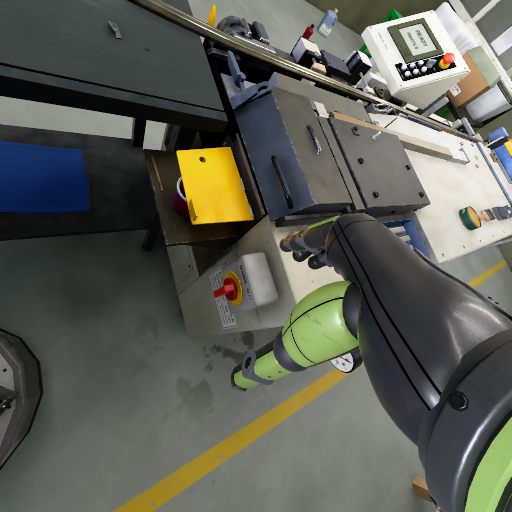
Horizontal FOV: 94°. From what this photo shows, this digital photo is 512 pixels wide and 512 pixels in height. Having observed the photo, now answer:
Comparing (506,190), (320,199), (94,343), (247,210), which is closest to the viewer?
(320,199)

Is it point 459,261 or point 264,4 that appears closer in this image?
point 264,4

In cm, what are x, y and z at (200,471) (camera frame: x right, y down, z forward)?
(-23.1, 89.6, 97.8)

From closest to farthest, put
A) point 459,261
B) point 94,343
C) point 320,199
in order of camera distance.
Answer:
point 320,199 → point 94,343 → point 459,261

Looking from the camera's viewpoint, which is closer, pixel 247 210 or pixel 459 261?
pixel 247 210

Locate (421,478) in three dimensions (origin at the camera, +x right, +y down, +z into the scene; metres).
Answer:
(1.053, 1.416, 1.497)

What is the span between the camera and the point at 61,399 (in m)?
0.847

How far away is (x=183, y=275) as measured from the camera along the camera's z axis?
0.952 m

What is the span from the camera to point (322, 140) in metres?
0.503

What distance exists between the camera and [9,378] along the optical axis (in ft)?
2.087

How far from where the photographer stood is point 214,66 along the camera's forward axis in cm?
52.4

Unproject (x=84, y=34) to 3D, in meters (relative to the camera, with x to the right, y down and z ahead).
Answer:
(-0.265, -0.343, 0.364)

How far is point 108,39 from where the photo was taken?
0.383 m

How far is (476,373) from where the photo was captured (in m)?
0.051

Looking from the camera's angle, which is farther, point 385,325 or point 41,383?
point 41,383

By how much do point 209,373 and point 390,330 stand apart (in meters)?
1.204

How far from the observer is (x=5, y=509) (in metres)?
0.713

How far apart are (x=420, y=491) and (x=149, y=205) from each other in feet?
7.390

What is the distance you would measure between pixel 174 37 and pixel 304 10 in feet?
13.209

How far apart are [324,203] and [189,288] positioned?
66.0cm

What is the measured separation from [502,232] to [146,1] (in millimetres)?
1532

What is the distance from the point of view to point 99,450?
852 millimetres

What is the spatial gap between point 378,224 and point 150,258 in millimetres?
1190
